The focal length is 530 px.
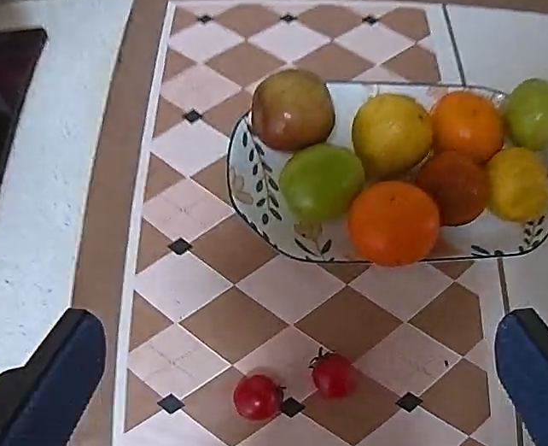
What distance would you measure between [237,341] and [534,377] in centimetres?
29.2

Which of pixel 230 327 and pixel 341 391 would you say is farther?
pixel 230 327

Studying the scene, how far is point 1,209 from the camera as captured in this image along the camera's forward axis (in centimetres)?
41.2

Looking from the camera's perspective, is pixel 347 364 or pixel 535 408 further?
pixel 347 364

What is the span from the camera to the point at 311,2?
0.500 meters

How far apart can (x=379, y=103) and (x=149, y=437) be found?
0.293m

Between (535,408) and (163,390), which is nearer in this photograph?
(535,408)

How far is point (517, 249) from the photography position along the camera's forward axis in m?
0.364

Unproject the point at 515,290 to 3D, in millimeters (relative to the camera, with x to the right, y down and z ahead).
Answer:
(187, 57, 379)

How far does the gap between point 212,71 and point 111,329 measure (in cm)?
24.6

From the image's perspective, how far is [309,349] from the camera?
36.6 cm

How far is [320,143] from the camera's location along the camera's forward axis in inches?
15.17

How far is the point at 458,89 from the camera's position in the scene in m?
0.425

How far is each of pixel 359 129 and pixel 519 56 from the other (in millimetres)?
231

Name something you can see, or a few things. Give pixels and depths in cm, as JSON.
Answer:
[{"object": "patterned oval plate", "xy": [249, 173], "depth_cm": 40.2}]

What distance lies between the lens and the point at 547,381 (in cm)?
8.8

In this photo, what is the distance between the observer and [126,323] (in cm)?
37.4

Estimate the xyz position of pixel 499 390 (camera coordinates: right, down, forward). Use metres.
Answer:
(0.164, 0.128, 0.349)
